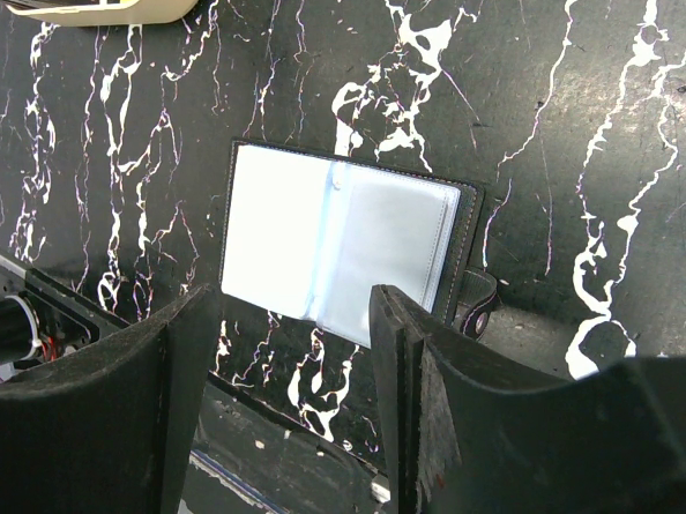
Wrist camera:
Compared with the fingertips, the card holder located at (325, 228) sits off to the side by 0.6 in right.
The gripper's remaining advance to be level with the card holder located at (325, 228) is 3.6 in.
